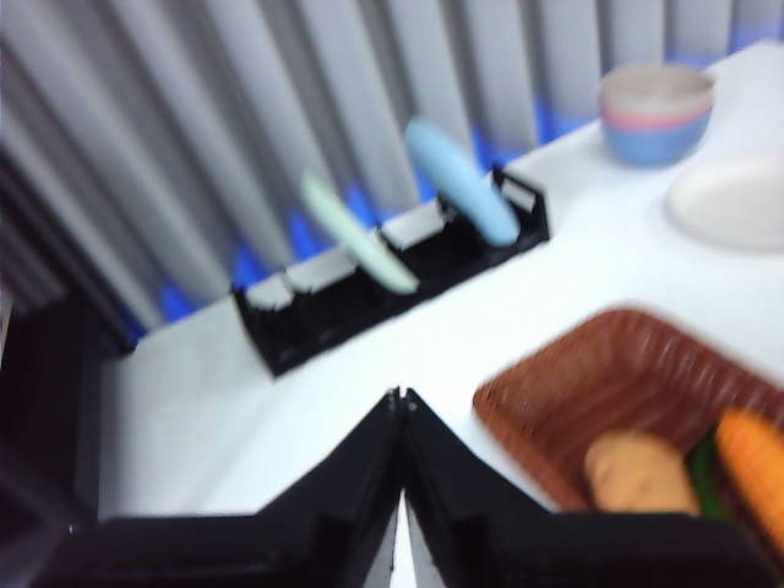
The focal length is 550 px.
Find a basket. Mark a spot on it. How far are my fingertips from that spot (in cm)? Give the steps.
Where the fingertips would meet: pixel (400, 407), depth ~ 13.3 cm
Basket: pixel (576, 392), depth ~ 52.3 cm
Ahead = object depth - fingertip depth = 52.3 - 13.3 = 39.0 cm
Right of the fingertips ~ 16.4 cm
Down from the fingertips ~ 6.5 cm
Total distance = sqrt(ahead**2 + right**2 + down**2) = sqrt(39.0**2 + 16.4**2 + 6.5**2) = 42.8 cm
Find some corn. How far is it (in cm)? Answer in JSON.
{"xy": [758, 466], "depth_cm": 38.6}
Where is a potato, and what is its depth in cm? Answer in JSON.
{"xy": [637, 473], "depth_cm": 39.0}
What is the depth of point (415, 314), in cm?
70.0
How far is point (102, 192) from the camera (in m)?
0.731
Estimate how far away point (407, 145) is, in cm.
68.2
